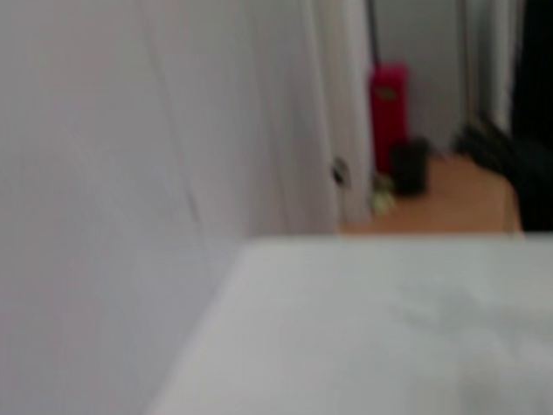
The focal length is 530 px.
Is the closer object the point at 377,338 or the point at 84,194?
the point at 84,194

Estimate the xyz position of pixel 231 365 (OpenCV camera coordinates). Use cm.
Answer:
(-4.9, 17.1, 57.7)

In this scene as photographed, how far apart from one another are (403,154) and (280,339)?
1.504 m

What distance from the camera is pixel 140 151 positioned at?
53.4 centimetres

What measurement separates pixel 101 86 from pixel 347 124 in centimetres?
112.0

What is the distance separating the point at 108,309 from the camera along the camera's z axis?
19.35 inches

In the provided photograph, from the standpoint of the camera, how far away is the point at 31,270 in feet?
1.318

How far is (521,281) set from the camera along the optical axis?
0.656m

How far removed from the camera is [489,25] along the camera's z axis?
1872 millimetres

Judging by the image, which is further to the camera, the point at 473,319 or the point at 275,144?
the point at 275,144

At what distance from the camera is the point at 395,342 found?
0.582 metres

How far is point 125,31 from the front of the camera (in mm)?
509

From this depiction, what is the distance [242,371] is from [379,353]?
147 mm

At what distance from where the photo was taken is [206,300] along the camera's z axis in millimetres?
696

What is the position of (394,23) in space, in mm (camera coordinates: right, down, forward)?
(422, -662, 1931)

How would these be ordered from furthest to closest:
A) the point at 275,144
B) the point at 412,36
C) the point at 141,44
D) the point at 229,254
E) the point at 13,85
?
the point at 412,36 > the point at 275,144 > the point at 229,254 > the point at 141,44 > the point at 13,85

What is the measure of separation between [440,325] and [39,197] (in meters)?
0.436

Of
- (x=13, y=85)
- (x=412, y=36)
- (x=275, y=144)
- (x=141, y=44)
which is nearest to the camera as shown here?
(x=13, y=85)

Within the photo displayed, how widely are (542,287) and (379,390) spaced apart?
0.848ft

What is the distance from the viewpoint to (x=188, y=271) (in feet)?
2.098

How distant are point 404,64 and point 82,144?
172.7 centimetres

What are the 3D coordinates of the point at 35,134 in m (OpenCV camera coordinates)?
(-0.182, -0.055, 0.403)

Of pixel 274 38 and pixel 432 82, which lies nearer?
pixel 274 38
